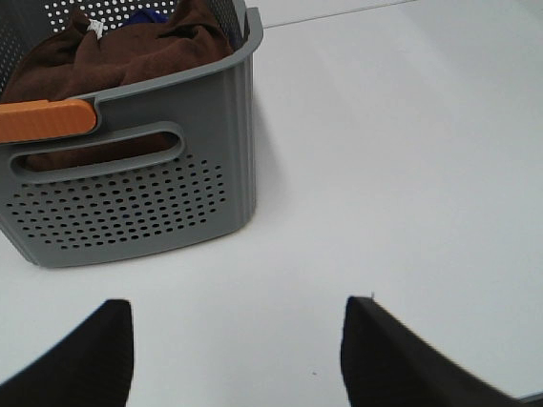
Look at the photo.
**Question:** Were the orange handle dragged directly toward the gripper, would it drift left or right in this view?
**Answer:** right

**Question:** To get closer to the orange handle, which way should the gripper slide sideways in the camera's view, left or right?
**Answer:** left

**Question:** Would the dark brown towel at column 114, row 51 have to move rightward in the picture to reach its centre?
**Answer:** yes

